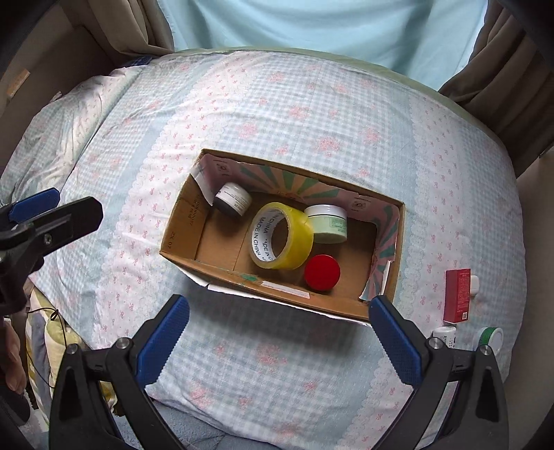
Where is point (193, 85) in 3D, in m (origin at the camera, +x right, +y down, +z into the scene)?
(-0.244, -0.443, 0.467)

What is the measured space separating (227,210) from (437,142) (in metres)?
0.522

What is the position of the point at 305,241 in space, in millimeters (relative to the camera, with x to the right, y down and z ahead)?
(38, 6, 284)

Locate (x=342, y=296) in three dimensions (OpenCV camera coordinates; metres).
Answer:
(0.106, 0.095, 0.326)

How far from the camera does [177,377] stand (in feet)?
0.980

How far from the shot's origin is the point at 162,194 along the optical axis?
0.390 meters

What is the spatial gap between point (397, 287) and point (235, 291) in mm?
277

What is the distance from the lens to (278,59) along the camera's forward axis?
46.7 centimetres

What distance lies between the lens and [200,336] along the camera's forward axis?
1.052ft

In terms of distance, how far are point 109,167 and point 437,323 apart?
86.6cm

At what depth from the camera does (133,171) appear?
0.413m

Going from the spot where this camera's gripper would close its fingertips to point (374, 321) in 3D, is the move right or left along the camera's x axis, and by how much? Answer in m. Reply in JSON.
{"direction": "right", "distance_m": 0.053}

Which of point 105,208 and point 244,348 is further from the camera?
point 105,208

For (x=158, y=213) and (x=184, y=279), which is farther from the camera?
(x=158, y=213)

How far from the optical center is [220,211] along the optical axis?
14.51 inches

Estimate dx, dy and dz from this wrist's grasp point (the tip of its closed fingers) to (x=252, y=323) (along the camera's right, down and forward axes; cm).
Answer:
(-4.2, 10.3, 19.6)

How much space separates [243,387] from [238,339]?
0.091 m

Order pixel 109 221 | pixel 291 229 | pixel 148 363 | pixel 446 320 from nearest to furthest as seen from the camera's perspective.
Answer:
pixel 148 363 < pixel 291 229 < pixel 446 320 < pixel 109 221

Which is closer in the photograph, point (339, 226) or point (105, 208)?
point (339, 226)

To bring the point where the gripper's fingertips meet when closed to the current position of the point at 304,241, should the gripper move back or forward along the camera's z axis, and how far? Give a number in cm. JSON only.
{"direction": "forward", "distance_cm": 15.4}

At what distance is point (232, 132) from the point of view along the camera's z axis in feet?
1.356

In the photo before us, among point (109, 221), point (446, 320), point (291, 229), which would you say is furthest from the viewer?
point (109, 221)

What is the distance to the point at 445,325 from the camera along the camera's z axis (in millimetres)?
297

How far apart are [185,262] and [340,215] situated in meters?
0.225

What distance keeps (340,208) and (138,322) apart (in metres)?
0.424

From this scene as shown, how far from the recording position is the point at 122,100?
0.504 metres

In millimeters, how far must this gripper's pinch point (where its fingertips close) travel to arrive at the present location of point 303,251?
160
